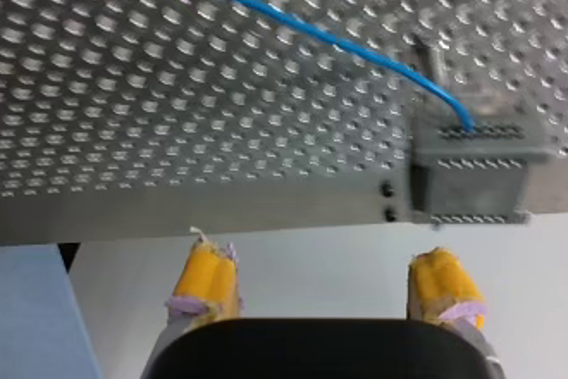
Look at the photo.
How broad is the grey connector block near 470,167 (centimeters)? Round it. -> About 4 cm, judging by the image.
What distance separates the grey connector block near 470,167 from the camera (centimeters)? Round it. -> About 18 cm.
